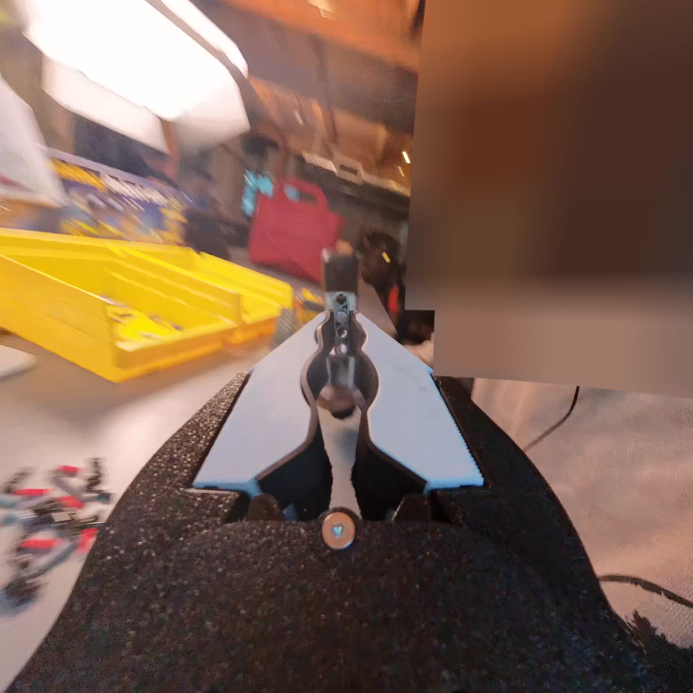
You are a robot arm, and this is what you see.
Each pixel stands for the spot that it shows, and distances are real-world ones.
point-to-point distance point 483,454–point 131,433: 328 millimeters
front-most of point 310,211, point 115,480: point 115,480
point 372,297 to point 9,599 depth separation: 1150 millimeters
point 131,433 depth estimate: 283 millimeters
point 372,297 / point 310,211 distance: 441 millimeters
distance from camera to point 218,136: 582 millimeters
